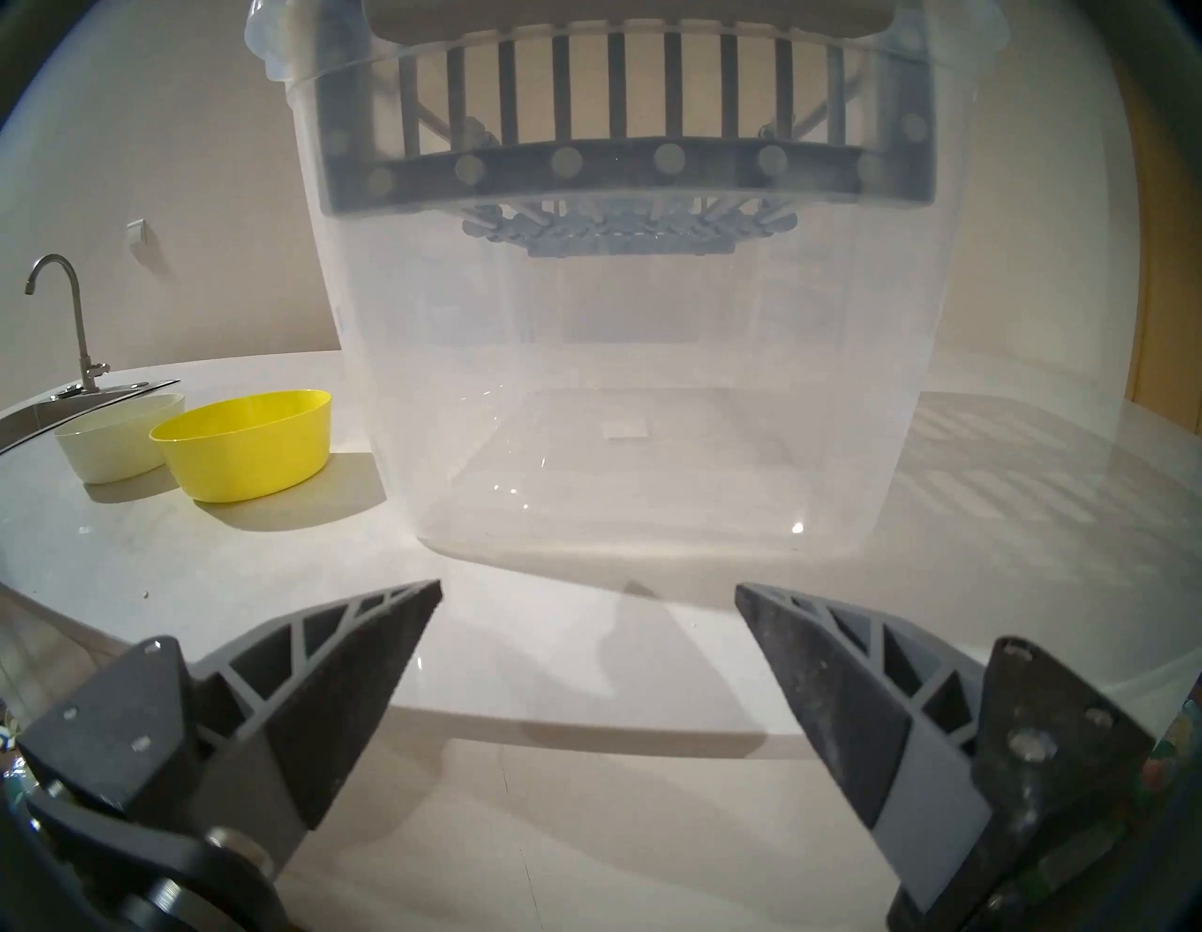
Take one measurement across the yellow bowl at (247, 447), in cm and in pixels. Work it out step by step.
Actual size ~ 10.0 cm
Opposite edges: (168, 465), (331, 430)
Size in pixels = sqrt((331 - 168)**2 + (465 - 430)**2) = 167 px
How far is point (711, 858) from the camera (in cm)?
9.3
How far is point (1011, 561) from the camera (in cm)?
18.8
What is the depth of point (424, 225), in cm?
15.0
